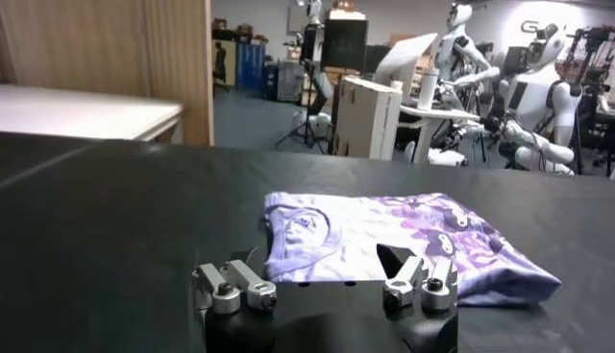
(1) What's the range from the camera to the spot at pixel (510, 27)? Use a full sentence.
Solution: The spot at pixel (510, 27) has a depth from the camera of 6.90 metres.
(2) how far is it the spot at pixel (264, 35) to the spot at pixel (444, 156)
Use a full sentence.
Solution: A straight line from the spot at pixel (264, 35) to the spot at pixel (444, 156) would be 5.17 metres long.
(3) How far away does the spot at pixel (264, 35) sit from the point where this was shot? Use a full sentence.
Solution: From where the picture was taken, the spot at pixel (264, 35) is about 6.66 metres away.
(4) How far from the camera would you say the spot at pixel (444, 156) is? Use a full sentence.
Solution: The estimated depth of the spot at pixel (444, 156) from the camera is 2.92 metres.
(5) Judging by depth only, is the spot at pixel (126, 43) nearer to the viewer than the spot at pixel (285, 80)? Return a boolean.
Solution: true
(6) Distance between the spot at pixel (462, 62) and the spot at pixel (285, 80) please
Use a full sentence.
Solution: Measured in 3D, the distance from the spot at pixel (462, 62) to the spot at pixel (285, 80) is 3.95 metres.
